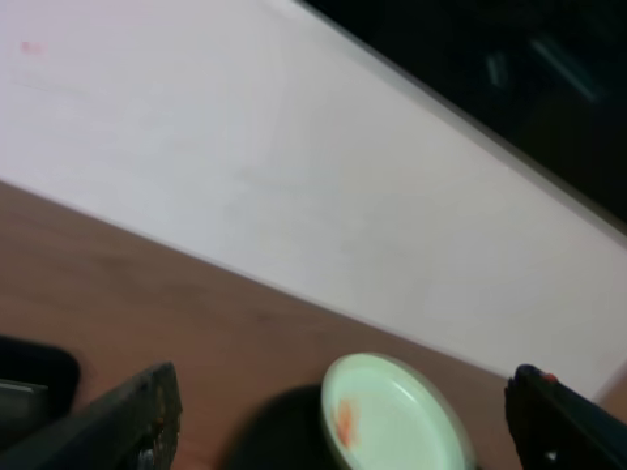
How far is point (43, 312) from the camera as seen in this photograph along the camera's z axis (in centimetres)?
39.0

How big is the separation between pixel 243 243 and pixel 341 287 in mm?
178

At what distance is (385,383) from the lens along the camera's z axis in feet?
1.680

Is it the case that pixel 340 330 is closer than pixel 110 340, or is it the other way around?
pixel 110 340

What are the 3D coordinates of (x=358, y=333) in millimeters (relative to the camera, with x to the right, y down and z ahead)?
(74, 160, 685)

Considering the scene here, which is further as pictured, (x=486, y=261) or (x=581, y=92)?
(x=486, y=261)

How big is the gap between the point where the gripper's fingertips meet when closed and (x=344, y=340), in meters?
0.563

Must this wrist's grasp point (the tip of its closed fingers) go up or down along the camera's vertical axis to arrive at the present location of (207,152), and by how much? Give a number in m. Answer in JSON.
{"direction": "up", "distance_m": 0.139}

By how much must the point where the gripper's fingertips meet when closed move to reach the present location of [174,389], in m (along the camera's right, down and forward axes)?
(-0.038, 0.002, 0.004)

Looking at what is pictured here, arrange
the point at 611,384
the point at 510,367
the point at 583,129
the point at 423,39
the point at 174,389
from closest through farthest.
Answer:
the point at 174,389, the point at 423,39, the point at 583,129, the point at 510,367, the point at 611,384

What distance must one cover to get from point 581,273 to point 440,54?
54.1cm

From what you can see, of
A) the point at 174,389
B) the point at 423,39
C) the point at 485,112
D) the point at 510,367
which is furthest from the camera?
the point at 510,367

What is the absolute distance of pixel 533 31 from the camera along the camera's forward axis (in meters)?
0.585

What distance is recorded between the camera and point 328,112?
22.09 inches

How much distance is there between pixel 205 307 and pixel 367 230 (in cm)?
26.6

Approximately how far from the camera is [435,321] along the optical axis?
2.531 feet

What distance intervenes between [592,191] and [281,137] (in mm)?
564

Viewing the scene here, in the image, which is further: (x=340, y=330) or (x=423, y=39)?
(x=340, y=330)

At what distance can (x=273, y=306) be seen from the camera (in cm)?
61.8

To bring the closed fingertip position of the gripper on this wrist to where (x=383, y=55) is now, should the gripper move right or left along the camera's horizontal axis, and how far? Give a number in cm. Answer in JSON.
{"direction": "right", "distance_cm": 8.6}

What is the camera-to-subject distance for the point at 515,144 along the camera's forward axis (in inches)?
25.61

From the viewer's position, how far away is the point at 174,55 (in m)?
0.490

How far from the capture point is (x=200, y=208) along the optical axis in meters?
0.578

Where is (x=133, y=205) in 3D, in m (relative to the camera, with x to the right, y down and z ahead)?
(-0.228, -0.037, 0.557)

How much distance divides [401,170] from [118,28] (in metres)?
0.394

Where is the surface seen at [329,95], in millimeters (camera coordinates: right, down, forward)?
(22, -181, 553)

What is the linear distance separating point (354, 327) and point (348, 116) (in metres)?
0.339
